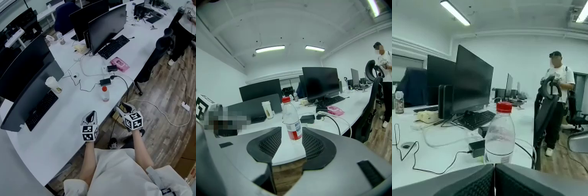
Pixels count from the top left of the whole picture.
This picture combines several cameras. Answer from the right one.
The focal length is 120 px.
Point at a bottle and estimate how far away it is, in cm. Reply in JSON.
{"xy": [500, 136], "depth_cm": 23.5}
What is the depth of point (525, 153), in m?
0.47
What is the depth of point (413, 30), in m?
2.52
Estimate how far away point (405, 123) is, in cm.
67.2
